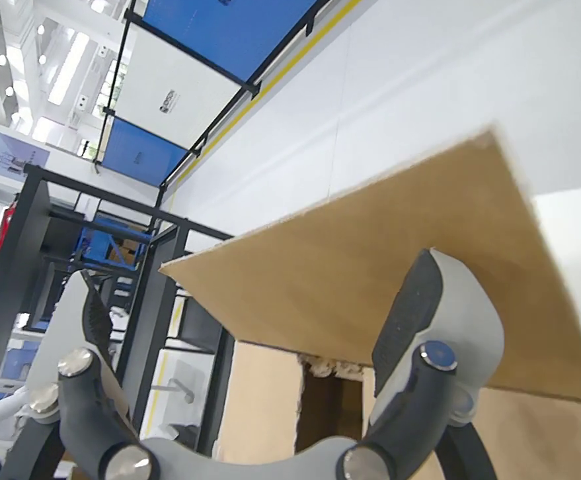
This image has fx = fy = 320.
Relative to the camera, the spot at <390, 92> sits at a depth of 146 cm.
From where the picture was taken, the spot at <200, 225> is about 80 cm away.
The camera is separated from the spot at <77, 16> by 377 cm.
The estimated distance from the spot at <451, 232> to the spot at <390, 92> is 156 cm.
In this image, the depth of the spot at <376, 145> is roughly 142 cm.
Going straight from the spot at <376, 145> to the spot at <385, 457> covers 148 cm.
